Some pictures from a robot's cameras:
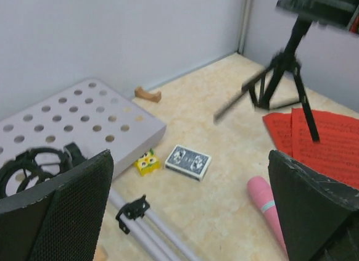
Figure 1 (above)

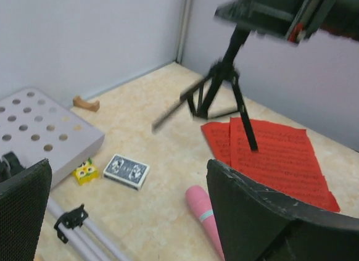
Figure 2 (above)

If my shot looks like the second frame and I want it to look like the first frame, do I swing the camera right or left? left
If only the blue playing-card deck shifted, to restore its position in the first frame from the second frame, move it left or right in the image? right
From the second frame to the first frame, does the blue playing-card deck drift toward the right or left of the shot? right
